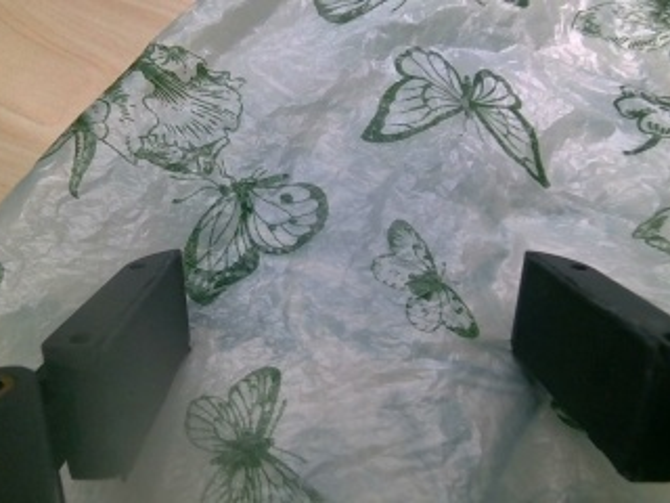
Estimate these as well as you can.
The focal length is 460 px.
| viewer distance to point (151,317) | 0.08 meters |
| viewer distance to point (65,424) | 0.06 meters |
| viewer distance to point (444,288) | 0.10 meters |
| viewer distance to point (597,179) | 0.12 meters |
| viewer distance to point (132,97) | 0.12 meters |
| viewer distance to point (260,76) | 0.13 meters |
